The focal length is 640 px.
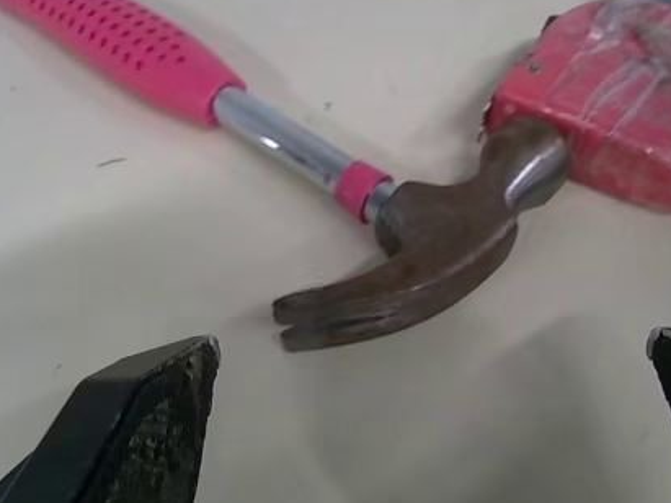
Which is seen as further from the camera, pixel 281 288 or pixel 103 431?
pixel 281 288

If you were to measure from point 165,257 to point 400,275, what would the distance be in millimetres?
47

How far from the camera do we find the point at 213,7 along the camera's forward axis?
0.168m

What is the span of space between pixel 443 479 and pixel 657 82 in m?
0.096

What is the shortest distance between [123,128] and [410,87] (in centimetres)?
6.6

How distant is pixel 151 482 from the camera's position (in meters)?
0.071

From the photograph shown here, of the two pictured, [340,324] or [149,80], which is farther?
[149,80]

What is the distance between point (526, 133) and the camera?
0.128 metres

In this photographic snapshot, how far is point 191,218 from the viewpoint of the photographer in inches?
5.23

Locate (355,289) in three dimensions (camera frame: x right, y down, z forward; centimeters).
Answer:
(0.4, 0.7, 11.2)

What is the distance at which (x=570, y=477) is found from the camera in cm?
10.0

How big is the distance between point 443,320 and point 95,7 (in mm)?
104

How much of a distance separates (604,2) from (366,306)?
0.330 feet

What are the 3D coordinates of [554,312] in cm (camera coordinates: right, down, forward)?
(4.2, 1.2, 12.0)

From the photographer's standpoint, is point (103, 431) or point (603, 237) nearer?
point (103, 431)

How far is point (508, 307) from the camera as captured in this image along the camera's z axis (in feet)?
0.395

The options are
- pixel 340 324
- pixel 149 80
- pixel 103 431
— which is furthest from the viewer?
pixel 149 80

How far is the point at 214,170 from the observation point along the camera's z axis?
0.140m

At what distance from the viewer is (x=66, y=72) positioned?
0.509ft

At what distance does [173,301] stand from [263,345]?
0.76 inches

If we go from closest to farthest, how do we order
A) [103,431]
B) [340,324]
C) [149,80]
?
[103,431]
[340,324]
[149,80]

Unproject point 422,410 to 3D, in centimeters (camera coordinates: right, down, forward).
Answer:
(1.5, 2.8, 10.9)

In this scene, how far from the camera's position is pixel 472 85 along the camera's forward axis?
6.17 inches
